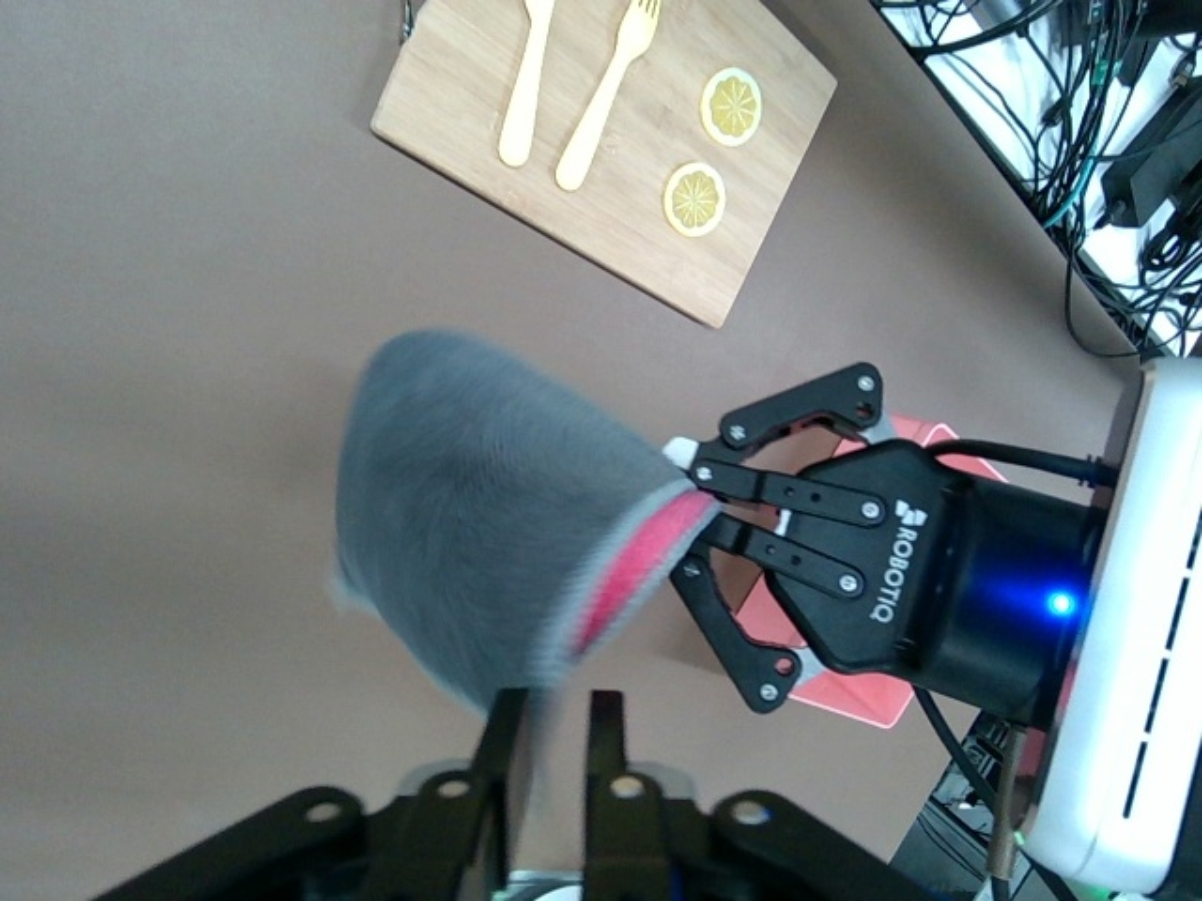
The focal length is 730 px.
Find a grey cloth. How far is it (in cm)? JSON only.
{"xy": [494, 492], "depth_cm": 18.2}
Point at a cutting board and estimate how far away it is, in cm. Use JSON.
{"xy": [444, 102], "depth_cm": 49.2}
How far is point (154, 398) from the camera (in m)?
0.48
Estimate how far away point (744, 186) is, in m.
0.63
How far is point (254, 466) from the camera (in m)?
0.53
